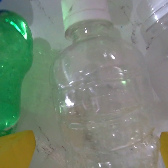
1. What's the camera's distance to the green bottle located at column 3, row 73?
It's about 87 mm away.
2. Which side of the fingers is the green bottle located at column 3, row 73 on, and how far over?
Maybe 60 mm left.
3. Vertically, in the tool's frame, how far is it from the tool tip's line to the green bottle located at column 3, row 73?
42 mm up relative to the gripper axis.
